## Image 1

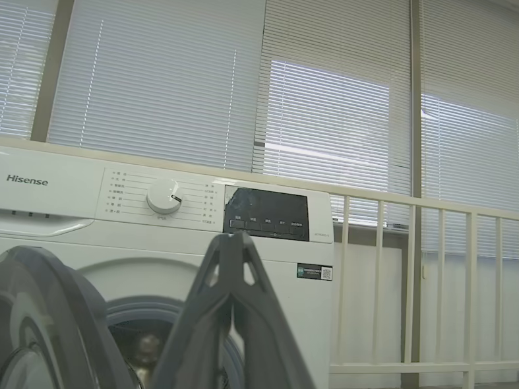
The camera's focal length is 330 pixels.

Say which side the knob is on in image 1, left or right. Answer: left
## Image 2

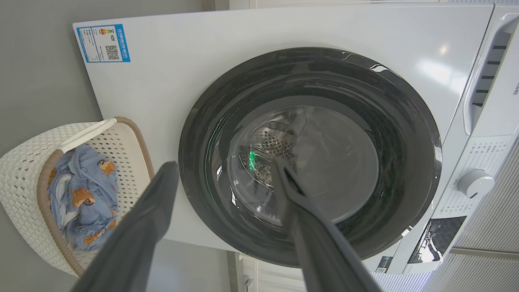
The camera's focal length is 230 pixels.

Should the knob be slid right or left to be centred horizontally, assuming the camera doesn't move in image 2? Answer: left
